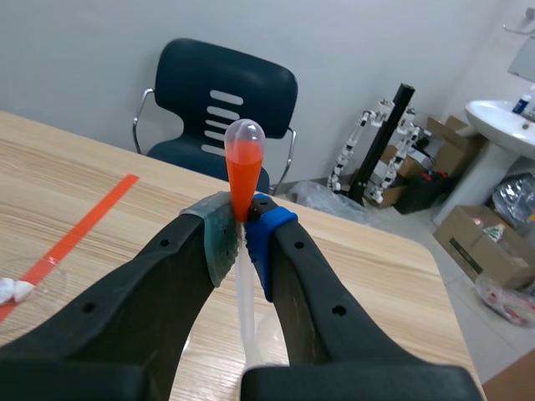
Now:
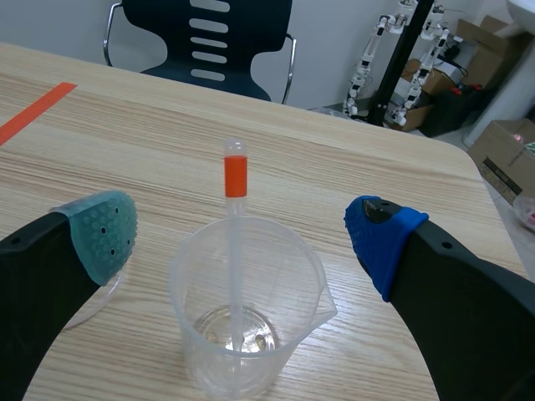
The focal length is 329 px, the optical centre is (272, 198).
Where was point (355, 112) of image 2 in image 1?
[338, 187]
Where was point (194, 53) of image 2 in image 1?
[206, 132]
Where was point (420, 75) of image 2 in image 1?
[395, 161]
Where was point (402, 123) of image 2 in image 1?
[379, 200]
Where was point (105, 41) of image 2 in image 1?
[135, 118]
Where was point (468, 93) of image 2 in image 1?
[436, 179]
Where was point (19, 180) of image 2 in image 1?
[109, 256]
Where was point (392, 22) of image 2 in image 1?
[373, 117]
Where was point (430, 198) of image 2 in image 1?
[401, 287]
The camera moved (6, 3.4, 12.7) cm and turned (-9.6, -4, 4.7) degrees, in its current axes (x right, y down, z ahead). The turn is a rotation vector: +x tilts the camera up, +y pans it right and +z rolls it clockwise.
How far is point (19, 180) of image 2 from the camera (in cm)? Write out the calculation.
Match in image 1: (109, 256)
Lens distortion: small
With the camera's turn undone = (109, 256) rotated by (9.6, 4, -4.7) degrees = (142, 211)
Parallax in x = 142 − 19 = 123 px
Pixels from centre = 142 − 272 = -130 px
Depth = (focal length × move right − pixels from centre × move ahead) / parallax = (329 × 6 − (-130) × 12.7) / 123 = (1974 − (-1651)) / 123 = 3625 / 123 = 29.5 cm
